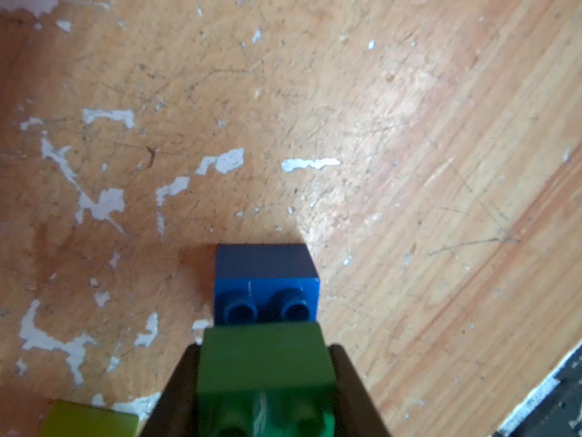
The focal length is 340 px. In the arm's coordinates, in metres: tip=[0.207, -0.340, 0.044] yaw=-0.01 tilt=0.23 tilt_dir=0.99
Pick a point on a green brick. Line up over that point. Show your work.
Green brick: pixel (268, 381)
Spot straight below the gripper: (265, 363)
Offset right in the picture ≈ -0.001 m
Offset up in the picture ≈ 0.010 m, ignoring height (the point only appears below the landing spot because of the viewpoint)
Picture right, in the arm's axes = (cos(yaw), sin(yaw)) = (cos(-0.01), sin(-0.01)) = (1.000, -0.010)
Picture up, in the arm's axes = (-sin(yaw), cos(yaw)) = (0.010, 1.000)
Move = offset right × picture right + offset up × picture up = -0.001 × (1.000, -0.010) + 0.010 × (0.010, 1.000) = (-0.001, 0.010) m
New position = tip + move = (0.207, -0.340) + (-0.001, 0.010) = (0.206, -0.330) m
Distance to move = √((-0.001)² + 0.010²) = 0.010 m
Lined up to begin with (within 0.02 m)? 0.010 < 0.02, so yes
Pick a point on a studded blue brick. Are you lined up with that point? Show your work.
Studded blue brick: pixel (268, 280)
Spot straight below the gripper: (265, 363)
Offset right in the picture ≈ 0.002 m
Offset up in the picture ≈ 0.019 m
Picture right, in the arm's axes = (cos(yaw), sin(yaw)) = (cos(-0.01), sin(-0.01)) = (1.000, -0.010)
Picture up, in the arm's axes = (-sin(yaw), cos(yaw)) = (0.010, 1.000)
Move = offset right × picture right + offset up × picture up = 0.002 × (1.000, -0.010) + 0.019 × (0.010, 1.000) = (0.002, 0.019) m
New position = tip + move = (0.207, -0.340) + (0.002, 0.019) = (0.209, -0.321) m
Distance to move = √(0.002² + 0.019²) = 0.019 m
Lined up (within 0.02 m)? 0.019 < 0.02, so yes
